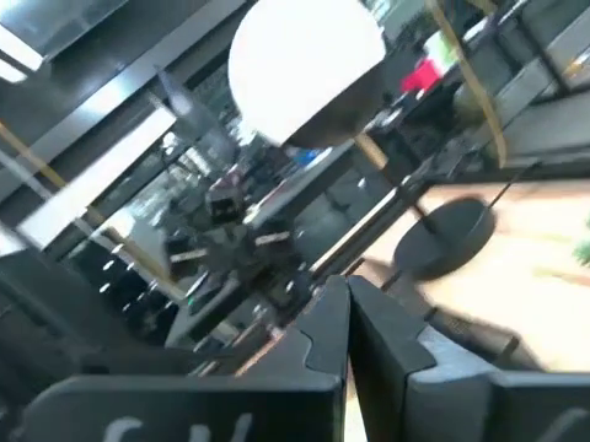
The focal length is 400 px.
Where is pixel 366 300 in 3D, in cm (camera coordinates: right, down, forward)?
(1.6, 1.8, 8.8)

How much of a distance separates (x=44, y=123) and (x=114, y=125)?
584 millimetres

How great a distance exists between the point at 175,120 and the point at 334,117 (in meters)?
3.67

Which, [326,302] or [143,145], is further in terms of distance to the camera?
[143,145]

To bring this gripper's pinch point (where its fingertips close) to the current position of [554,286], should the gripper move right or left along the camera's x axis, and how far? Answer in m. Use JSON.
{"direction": "right", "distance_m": 0.218}

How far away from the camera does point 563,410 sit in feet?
0.11

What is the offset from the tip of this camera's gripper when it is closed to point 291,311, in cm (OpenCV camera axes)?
(-2.1, 15.3, 65.5)

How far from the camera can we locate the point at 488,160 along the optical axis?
678 mm

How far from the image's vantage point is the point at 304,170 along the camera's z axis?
4.233 ft

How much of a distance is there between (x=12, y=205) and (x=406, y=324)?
4.34 meters

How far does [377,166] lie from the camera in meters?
0.53

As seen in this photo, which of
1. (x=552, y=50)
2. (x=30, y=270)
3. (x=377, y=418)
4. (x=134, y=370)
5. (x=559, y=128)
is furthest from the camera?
(x=552, y=50)

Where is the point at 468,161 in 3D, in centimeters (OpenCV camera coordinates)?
(30.5, -10.5, 68.6)

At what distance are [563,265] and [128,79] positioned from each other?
4.15 metres

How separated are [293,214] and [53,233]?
3323 mm

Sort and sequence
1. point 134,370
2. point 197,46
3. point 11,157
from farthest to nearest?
point 197,46, point 11,157, point 134,370

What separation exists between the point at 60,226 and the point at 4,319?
11.101 feet

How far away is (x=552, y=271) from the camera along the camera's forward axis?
14.34 inches

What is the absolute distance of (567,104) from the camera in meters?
2.80

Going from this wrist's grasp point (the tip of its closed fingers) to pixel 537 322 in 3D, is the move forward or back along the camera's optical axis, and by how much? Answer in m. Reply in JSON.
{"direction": "forward", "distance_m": 0.221}

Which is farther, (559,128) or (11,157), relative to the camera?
(11,157)

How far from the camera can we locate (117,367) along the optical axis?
0.73 meters

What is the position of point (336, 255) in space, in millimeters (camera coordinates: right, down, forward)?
(86, 72, 823)

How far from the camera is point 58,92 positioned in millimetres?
3710

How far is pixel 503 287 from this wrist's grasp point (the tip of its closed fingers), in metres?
0.35

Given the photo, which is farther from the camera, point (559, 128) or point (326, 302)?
point (559, 128)

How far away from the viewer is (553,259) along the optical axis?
375 millimetres
